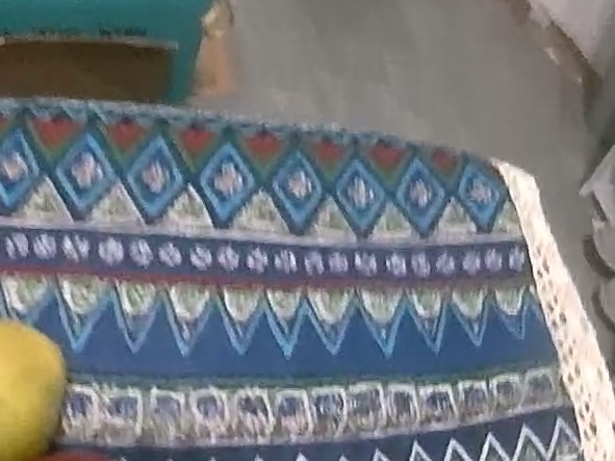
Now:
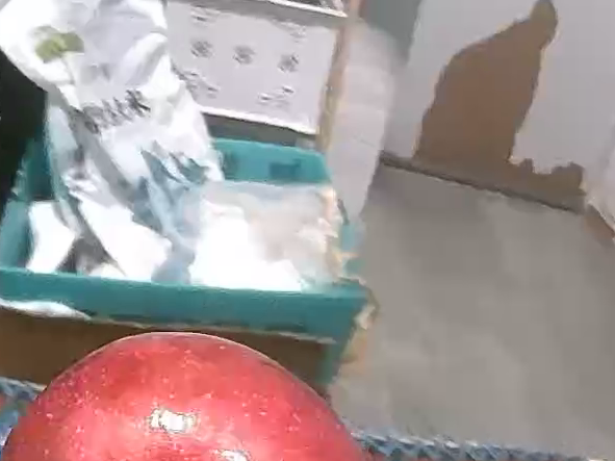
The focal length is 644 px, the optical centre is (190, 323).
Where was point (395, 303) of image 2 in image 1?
[282, 55]
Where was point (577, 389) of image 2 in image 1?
[487, 150]
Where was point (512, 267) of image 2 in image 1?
[415, 28]
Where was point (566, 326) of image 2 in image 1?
[475, 88]
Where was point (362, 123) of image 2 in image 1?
out of view
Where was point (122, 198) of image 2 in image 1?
out of view
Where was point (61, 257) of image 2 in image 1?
out of view
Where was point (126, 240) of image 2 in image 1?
out of view
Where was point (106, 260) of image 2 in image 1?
out of view
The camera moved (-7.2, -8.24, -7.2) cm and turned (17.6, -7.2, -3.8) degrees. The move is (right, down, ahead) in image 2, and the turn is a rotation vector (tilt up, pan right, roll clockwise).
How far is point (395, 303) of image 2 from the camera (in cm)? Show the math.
Match in image 1: (282, 55)
Lens distortion: too large to triangulate
Estimated depth: about 121.4 cm
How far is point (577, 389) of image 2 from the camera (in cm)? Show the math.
Match in image 1: (487, 150)
Lens distortion: too large to triangulate
Estimated depth: about 108.5 cm
